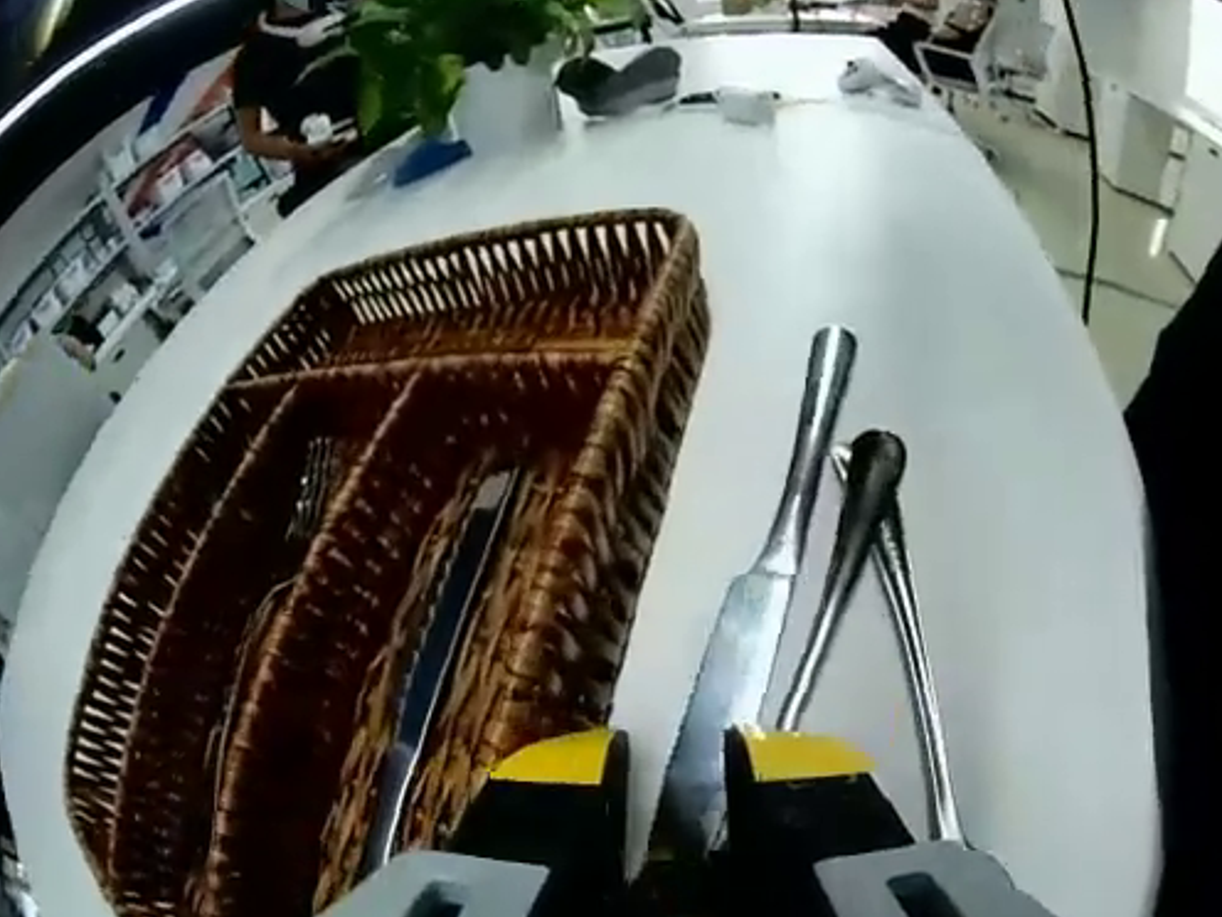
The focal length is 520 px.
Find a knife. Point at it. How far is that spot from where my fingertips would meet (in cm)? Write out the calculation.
Where the fingertips would meet: at (646, 710), depth ≈ 12.4 cm
Knife: at (742, 644), depth ≈ 14.2 cm
Ahead = object depth − fingertip depth = 14.2 − 12.4 = 1.8 cm
Right of the fingertips ≈ 2.7 cm
Down from the fingertips ≈ -1.3 cm
Distance = √(ahead² + right² + down²) = √(1.8² + 2.7² + (-1.3)²) = 3.5 cm
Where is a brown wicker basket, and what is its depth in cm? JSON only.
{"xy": [464, 398], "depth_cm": 17.7}
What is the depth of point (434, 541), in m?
0.175
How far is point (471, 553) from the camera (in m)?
0.170
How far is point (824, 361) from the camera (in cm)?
19.8
